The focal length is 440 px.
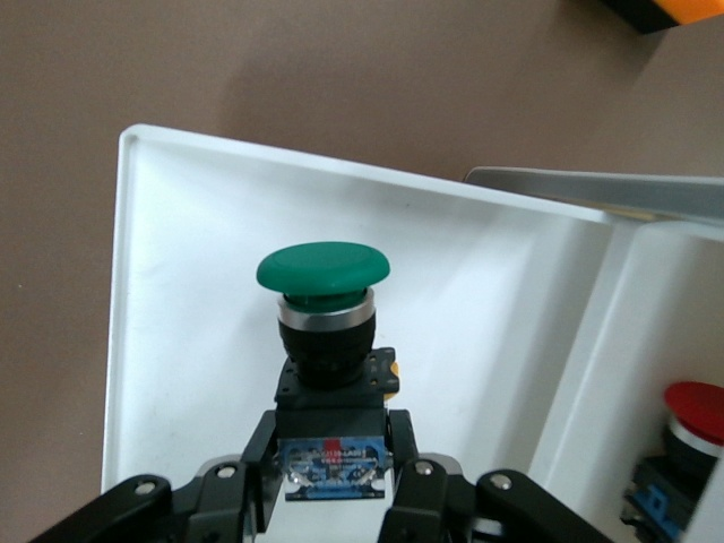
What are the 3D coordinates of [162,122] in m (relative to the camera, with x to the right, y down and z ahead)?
(-0.123, -0.092, 0.265)

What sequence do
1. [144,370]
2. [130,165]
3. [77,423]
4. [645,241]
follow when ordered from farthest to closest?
1. [77,423]
2. [144,370]
3. [130,165]
4. [645,241]

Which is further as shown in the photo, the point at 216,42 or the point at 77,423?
the point at 77,423

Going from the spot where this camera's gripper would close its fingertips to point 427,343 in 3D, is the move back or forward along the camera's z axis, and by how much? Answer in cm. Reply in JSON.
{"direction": "forward", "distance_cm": 9.1}

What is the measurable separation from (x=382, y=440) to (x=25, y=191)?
0.268m

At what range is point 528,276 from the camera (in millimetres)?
238

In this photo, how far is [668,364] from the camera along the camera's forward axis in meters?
0.172

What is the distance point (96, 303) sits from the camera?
11.39 inches

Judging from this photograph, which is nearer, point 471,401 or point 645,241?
point 645,241

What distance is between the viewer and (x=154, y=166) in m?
0.195

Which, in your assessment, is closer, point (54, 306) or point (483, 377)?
point (483, 377)

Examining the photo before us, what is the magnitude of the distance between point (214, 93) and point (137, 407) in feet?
0.610

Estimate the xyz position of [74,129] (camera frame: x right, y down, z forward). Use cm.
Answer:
(-17.2, -8.5, 25.7)

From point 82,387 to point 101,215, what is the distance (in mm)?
123

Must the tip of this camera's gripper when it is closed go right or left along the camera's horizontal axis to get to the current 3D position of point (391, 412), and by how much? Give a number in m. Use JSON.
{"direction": "right", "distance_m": 0.021}

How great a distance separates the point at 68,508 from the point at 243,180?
0.299 m

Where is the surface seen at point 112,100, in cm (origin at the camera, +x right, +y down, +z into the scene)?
(-14.9, -10.2, 25.6)

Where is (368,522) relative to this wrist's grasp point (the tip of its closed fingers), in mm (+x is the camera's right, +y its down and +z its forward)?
(13, 98, 111)

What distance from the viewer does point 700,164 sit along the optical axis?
34.9 centimetres

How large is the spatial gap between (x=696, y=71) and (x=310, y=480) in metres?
0.387

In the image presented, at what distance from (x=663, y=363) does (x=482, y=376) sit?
0.338ft

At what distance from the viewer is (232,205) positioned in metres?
0.209

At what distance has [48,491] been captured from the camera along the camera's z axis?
31.8cm

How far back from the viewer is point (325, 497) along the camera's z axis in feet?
0.440

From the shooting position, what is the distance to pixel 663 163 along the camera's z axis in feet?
1.120

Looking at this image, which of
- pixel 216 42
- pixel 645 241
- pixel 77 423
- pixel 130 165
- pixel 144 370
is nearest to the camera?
pixel 645 241

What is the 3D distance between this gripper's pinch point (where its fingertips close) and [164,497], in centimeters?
6.9
